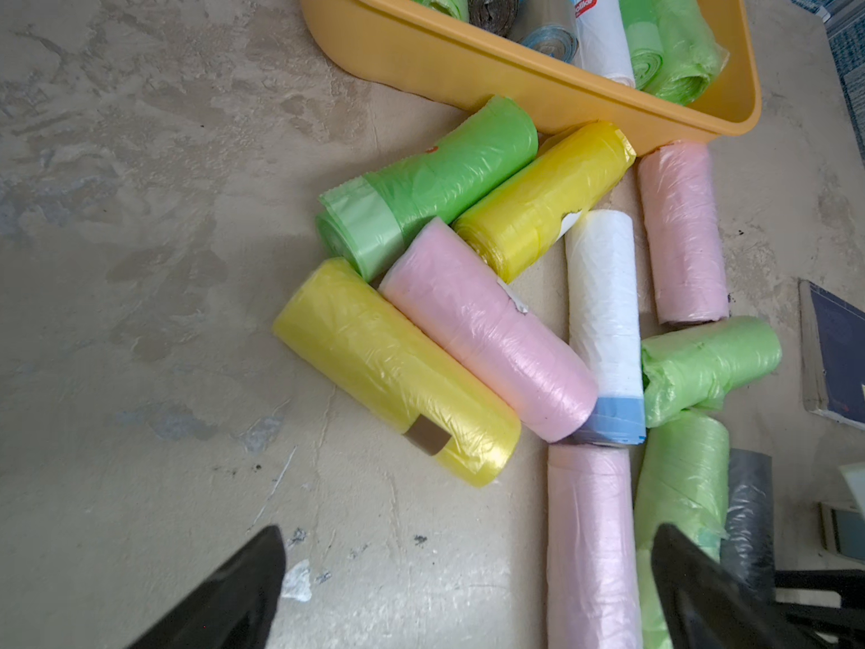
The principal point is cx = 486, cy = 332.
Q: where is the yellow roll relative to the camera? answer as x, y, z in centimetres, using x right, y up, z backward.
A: (-3.6, -2.0, -17.3)
